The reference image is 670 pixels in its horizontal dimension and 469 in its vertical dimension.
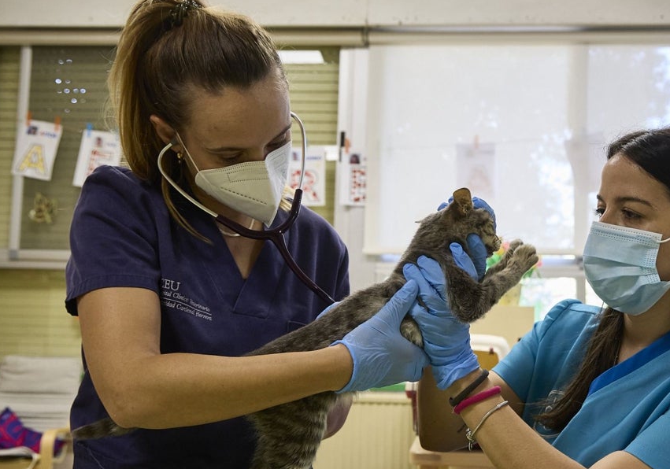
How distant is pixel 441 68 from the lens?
5164 millimetres

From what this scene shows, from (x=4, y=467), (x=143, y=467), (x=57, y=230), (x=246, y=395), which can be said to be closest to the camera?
(x=246, y=395)

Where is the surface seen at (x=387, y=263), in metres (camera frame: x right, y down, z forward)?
(0.38, 0.20, 5.06)

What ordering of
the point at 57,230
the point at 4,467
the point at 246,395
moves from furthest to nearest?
the point at 57,230
the point at 4,467
the point at 246,395

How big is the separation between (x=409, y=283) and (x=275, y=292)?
1.03ft

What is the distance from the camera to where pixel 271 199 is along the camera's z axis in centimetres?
153

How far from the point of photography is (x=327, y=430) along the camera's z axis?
5.49 feet

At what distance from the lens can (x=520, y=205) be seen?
494 cm

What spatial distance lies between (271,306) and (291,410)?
230 millimetres

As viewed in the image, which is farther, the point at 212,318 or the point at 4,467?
the point at 4,467

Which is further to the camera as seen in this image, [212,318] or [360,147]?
[360,147]

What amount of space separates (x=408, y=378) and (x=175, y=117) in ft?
2.36

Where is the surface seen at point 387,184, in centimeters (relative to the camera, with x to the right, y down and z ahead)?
(38, -36, 510)

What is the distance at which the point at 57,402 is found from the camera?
5045 millimetres

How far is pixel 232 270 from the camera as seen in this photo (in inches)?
61.5

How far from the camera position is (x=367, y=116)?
517 cm

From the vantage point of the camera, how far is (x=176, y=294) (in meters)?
1.44

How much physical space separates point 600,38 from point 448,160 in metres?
1.37

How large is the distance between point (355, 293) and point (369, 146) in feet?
12.0

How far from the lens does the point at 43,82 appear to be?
567cm

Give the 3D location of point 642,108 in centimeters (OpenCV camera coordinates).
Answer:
(214, -87, 489)

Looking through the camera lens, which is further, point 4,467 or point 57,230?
point 57,230

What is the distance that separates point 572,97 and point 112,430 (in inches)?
173
